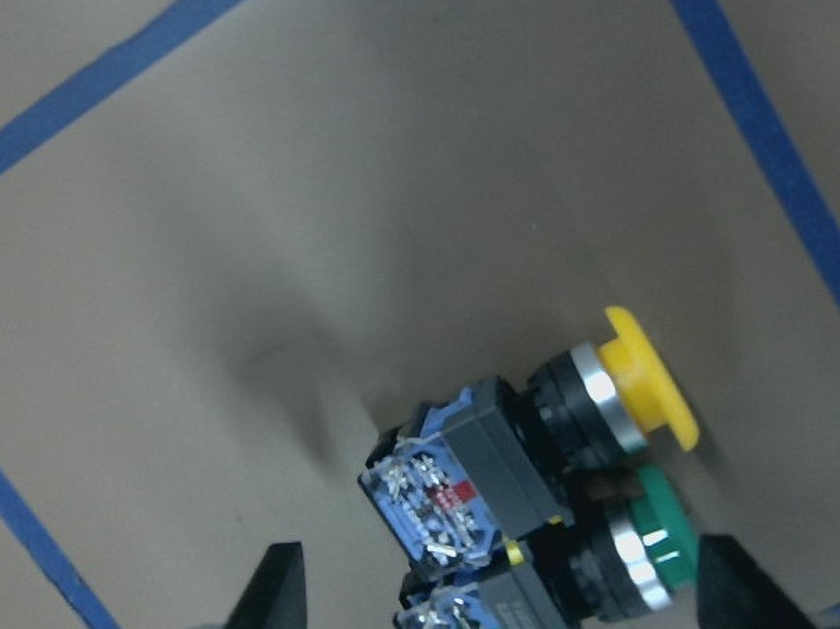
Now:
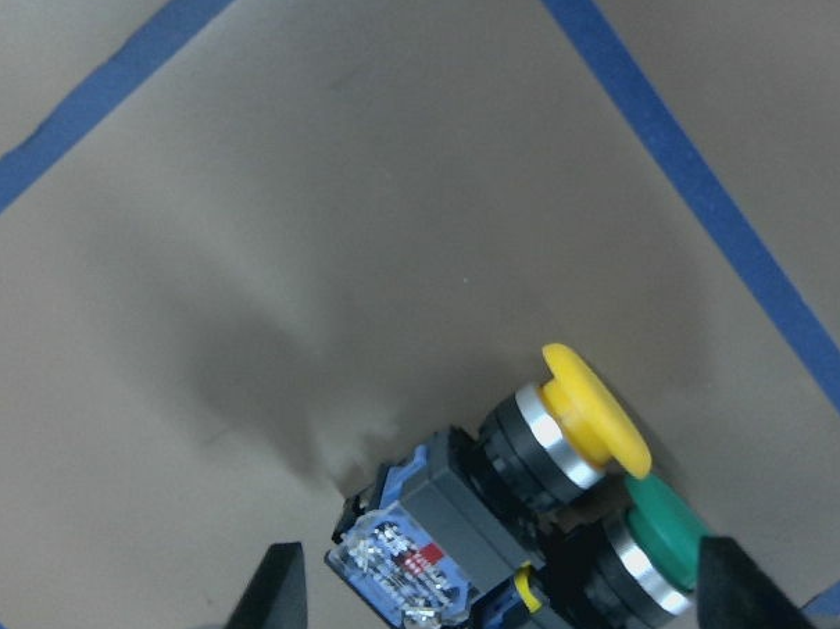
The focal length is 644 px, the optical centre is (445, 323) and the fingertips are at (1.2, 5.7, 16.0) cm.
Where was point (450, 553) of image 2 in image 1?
[483, 493]
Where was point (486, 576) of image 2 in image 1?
[515, 524]
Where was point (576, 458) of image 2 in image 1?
[626, 419]
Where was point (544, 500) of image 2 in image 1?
[587, 456]
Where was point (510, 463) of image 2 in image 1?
[557, 412]
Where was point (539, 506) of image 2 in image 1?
[579, 461]
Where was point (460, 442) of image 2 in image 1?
[505, 391]
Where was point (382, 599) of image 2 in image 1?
[407, 529]
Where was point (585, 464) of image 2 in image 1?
[633, 426]
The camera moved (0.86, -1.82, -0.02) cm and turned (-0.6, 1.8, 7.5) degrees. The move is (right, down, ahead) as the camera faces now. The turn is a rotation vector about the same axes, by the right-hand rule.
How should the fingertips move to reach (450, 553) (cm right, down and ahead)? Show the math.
Match in image 1: (483, 493)
Lens distortion: small
Without the rotation = (483, 493) rotated by (0.6, -1.8, -7.5) degrees = (484, 480)
Parallax in y = 480 - 553 = -73 px
Pixels from centre = 480 - 323 = 157 px
Depth = (focal length * move down - pixels from centre * move ahead) / parallax = (644 * (-1.82) - 157 * (-0.02)) / (-73) = (-1172.08 - (-3.14)) / (-73) = -1168.94 / (-73) = 16.0 cm
Right of the camera = (x - centre x) * depth / focal length = (450 - 445) * 16.0 / 644 = 0.1 cm
Down from the camera = (y - centre y) * depth / focal length = (553 - 323) * 16.0 / 644 = 5.7 cm
From the fingertips = (right, down, depth) - fingertips = (0.1, 5.7, 16.0) - (1.2, 5.7, 16.0) = (-1.1, 0.0, 0.0) cm
Is that point where the fingertips would close? yes
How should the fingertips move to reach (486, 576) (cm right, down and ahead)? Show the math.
Match in image 1: (515, 524)
Lens distortion: small
Without the rotation = (515, 524) rotated by (0.6, -1.8, -7.5) degrees = (519, 506)
Parallax in y = 506 - 576 = -70 px
Pixels from centre = 506 - 323 = 183 px
Depth = (focal length * move down - pixels from centre * move ahead) / parallax = (644 * (-1.82) - 183 * (-0.02)) / (-70) = (-1172.08 - (-3.66)) / (-70) = -1168.42 / (-70) = 16.7 cm
Right of the camera = (x - centre x) * depth / focal length = (486 - 445) * 16.7 / 644 = 1.1 cm
Down from the camera = (y - centre y) * depth / focal length = (576 - 323) * 16.7 / 644 = 6.6 cm
From the fingertips = (right, down, depth) - fingertips = (1.1, 6.6, 16.7) - (1.2, 5.7, 16.0) = (-0.1, 0.9, 0.7) cm
Is that point where the fingertips would close? maybe
